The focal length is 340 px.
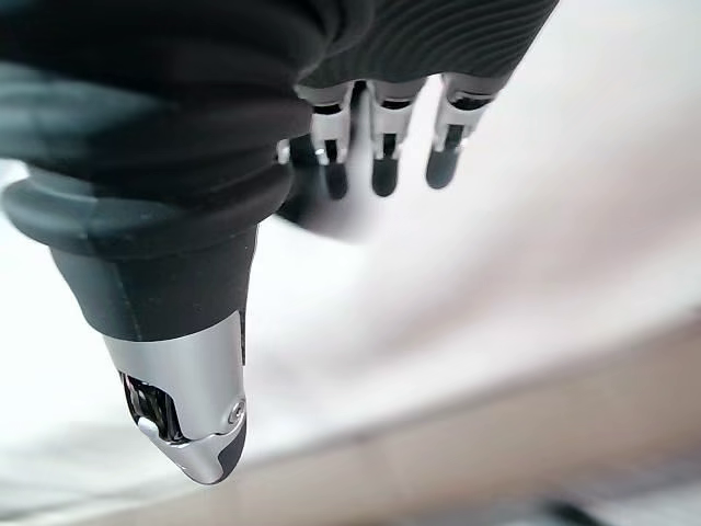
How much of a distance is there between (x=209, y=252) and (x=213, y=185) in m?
0.012

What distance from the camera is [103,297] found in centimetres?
6.1

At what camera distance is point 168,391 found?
0.076 m

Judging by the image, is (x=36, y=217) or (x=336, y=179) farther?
(x=336, y=179)

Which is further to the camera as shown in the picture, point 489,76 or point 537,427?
point 537,427

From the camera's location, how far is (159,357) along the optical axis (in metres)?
0.070

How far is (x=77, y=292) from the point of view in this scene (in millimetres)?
62

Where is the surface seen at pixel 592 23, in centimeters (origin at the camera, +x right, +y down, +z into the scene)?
(14.0, -13.9, 18.6)

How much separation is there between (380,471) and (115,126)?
43.1 centimetres

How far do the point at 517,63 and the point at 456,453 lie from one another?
0.373 meters

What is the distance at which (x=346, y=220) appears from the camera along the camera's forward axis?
10.37 inches

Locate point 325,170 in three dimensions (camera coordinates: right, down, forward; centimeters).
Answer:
(-0.5, -5.7, 17.9)

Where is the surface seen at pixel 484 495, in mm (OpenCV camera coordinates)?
(151, 218, 350)

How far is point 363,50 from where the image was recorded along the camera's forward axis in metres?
0.088

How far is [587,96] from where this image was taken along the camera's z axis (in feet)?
0.686

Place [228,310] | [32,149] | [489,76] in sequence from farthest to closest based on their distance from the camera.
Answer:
[489,76] → [228,310] → [32,149]

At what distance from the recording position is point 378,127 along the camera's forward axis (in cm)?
15.5

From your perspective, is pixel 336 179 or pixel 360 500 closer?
pixel 336 179

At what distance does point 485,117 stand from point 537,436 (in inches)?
12.26

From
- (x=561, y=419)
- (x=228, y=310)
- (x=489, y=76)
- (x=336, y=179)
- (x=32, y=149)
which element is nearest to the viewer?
(x=32, y=149)

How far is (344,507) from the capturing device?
398 mm

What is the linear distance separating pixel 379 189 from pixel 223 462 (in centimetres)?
15.2
